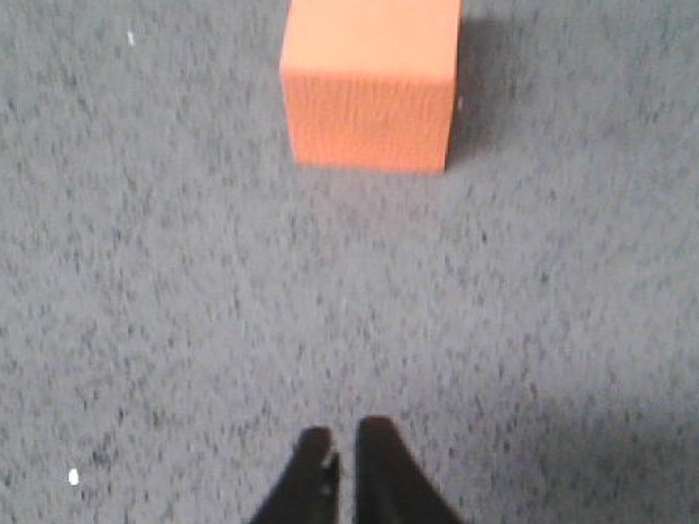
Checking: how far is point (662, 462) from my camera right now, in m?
About 0.256 m.
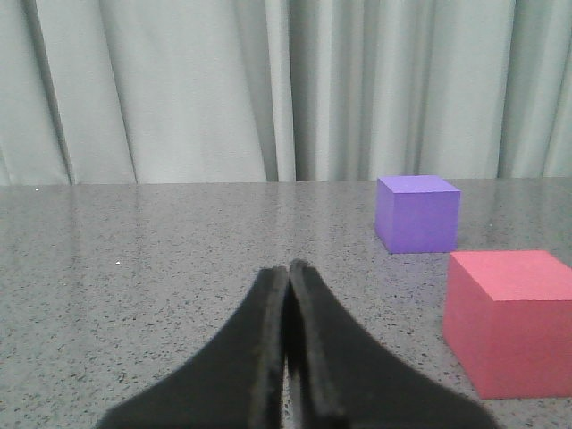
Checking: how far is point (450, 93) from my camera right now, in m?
About 0.649 m.
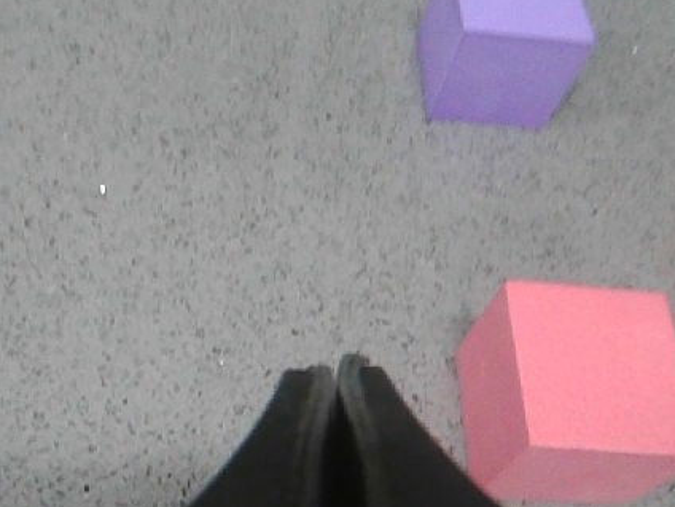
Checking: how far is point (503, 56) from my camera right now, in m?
About 0.351 m.
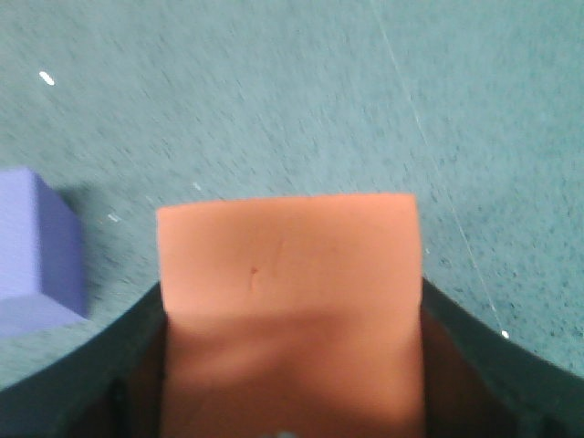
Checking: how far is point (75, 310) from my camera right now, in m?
About 0.226 m.
